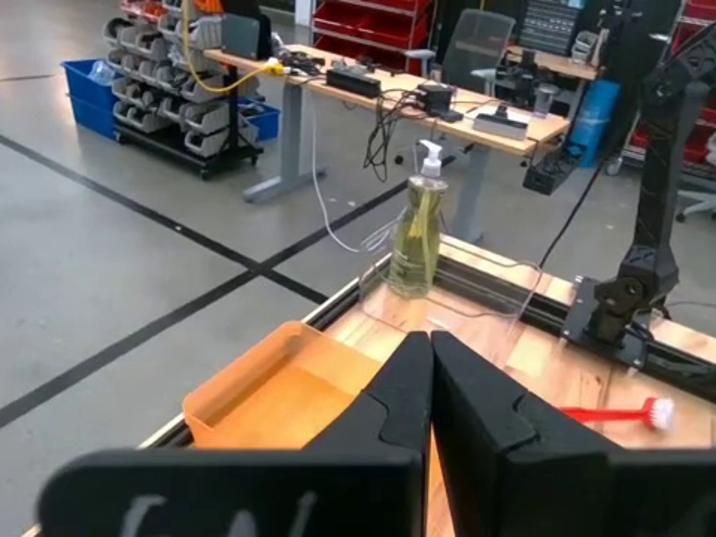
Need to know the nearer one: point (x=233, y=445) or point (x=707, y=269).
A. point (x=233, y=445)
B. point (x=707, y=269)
A.
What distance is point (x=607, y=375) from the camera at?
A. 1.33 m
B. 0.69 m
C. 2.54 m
B.
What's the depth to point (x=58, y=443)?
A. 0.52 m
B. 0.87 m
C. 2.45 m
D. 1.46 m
D.
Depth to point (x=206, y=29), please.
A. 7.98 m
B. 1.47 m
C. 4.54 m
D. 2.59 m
D.
